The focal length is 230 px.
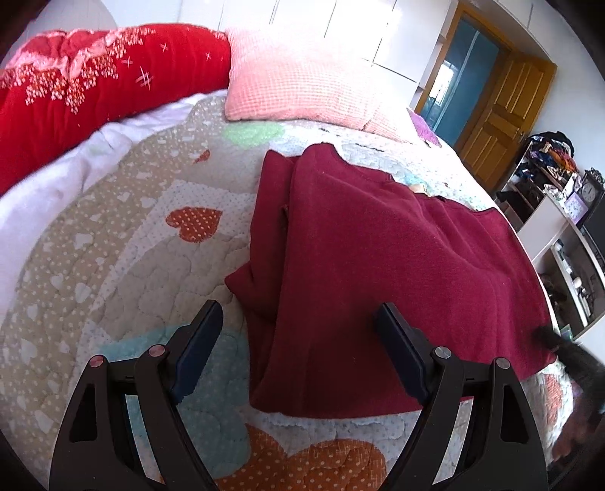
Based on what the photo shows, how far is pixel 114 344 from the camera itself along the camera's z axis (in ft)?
0.302

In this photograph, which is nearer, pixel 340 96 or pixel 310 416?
pixel 310 416

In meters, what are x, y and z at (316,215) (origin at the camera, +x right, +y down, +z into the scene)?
(0.011, -0.020, 0.144)

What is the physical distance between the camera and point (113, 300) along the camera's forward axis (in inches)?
4.26

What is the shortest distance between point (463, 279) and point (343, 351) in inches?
4.50

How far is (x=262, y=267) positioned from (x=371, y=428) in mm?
112

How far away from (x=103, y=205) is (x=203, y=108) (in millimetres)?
260

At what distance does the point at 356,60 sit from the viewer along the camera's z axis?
0.357 m

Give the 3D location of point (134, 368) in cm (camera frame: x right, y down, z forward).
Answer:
(-6.0, 4.4, 6.0)

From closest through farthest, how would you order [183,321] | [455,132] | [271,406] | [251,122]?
1. [271,406]
2. [183,321]
3. [251,122]
4. [455,132]

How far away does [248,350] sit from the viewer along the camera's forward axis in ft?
0.384

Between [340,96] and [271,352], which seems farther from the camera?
[340,96]

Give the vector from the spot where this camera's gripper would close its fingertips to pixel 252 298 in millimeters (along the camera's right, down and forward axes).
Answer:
(-24, -8, -11)

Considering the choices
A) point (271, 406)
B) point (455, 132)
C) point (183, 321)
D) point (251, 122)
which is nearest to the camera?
point (271, 406)

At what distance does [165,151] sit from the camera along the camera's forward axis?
0.745 ft

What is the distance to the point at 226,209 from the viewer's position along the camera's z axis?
0.188 m

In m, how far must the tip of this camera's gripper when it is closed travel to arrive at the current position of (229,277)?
0.044

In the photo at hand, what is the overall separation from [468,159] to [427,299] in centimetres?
310.8

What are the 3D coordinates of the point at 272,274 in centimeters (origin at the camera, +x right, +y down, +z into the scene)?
(-1.4, 1.4, 12.4)

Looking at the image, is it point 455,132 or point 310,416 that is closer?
point 310,416

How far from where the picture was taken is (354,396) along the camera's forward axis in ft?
0.305

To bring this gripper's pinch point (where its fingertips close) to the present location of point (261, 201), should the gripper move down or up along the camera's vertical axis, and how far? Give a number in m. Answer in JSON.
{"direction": "up", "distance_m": 0.068}

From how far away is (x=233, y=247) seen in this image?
16.4cm

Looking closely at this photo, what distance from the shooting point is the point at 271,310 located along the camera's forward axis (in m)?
0.115

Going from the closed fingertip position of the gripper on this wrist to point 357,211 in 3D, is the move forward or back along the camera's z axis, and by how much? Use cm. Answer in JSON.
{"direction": "forward", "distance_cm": 2.6}

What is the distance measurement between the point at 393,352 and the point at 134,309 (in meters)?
0.141

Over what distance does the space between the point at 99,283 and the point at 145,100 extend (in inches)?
13.39
